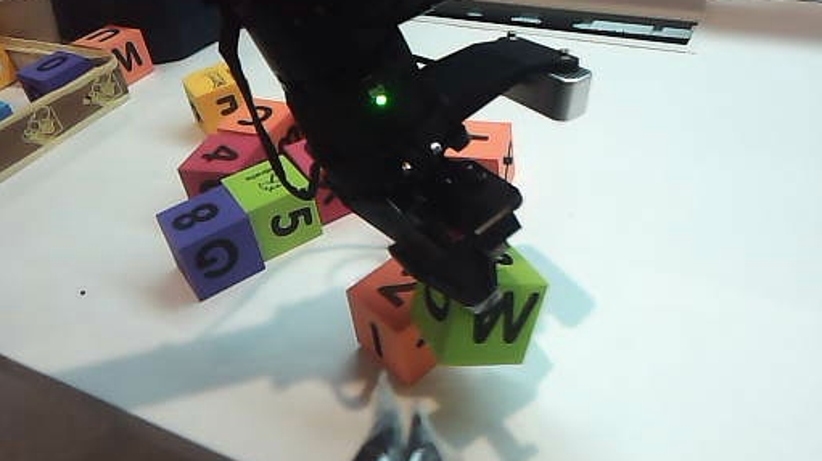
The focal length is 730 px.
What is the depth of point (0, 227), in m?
0.612
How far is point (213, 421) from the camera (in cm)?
43.2
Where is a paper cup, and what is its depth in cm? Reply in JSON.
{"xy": [16, 7], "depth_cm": 81.7}
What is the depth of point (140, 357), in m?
0.478
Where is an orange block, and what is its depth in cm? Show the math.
Location: (382, 297)
Endpoints: (376, 270), (405, 382)
Span in pixels = √((405 - 376)² + (382 - 270)²) = 116 px
True span ≈ 6.9 cm
Distance from the camera = focal length × true span / span in pixels = 730 × 6.9 / 116 = 43.4 cm
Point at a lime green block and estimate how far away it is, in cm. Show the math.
Location: (496, 336)
Endpoints: (427, 341), (546, 293)
Span in pixels = √((546 - 427)² + (341 - 293)²) = 128 px
True span ≈ 6.8 cm
Distance from the camera = focal length × true span / span in pixels = 730 × 6.8 / 128 = 38.8 cm
